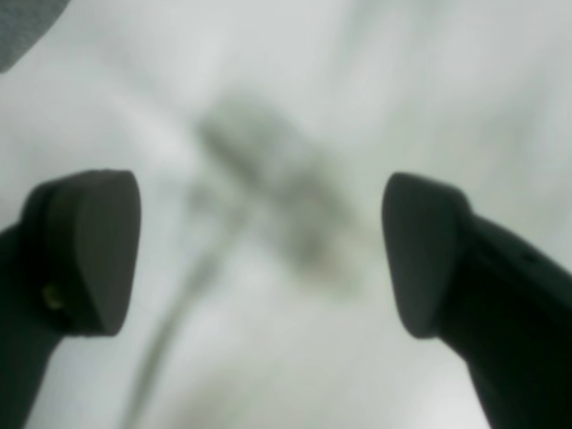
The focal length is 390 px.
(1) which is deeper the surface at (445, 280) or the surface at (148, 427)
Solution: the surface at (148, 427)
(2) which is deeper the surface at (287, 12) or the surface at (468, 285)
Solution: the surface at (287, 12)
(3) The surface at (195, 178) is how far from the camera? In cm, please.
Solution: 19.8 cm
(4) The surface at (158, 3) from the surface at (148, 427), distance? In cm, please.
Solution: 22.0 cm
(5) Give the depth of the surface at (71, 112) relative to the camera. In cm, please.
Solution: 20.1 cm
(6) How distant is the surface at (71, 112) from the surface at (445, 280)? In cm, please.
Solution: 20.1 cm
